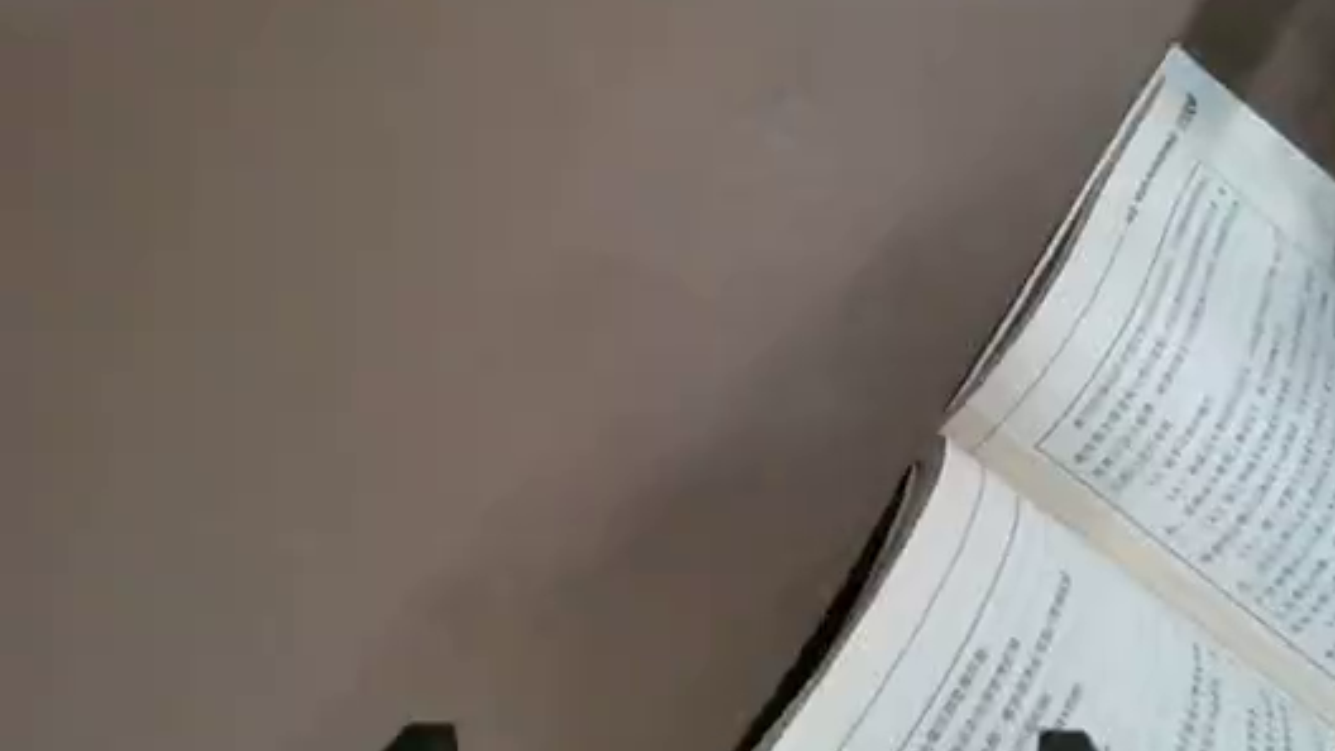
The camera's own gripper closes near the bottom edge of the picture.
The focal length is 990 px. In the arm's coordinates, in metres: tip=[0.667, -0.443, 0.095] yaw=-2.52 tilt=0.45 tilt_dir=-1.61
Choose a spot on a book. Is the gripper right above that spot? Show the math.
Book: pixel (1252, 514)
Going straight down, the gripper lands at: (670, 710)
Gap right in the image ~ 0.159 m
Gap up in the image ~ 0.052 m
Image right, in the arm's axes = (cos(yaw), sin(yaw)) = (cos(-2.52), sin(-2.52)) = (-0.813, -0.582)
Image up, in the arm's axes = (-sin(yaw), cos(yaw)) = (0.582, -0.813)
Move = gap right * image right + gap up * image up = 0.159 * (-0.813, -0.582) + 0.052 * (0.582, -0.813) = (-0.099, -0.135) m
Target = tip + move = (0.667, -0.443) + (-0.099, -0.135) = (0.568, -0.578) m
Length of the move = sqrt((-0.099)**2 + (-0.135)**2) = 0.167 m
Lined up (within 0.02 m)? 0.167 >= 0.02, so no
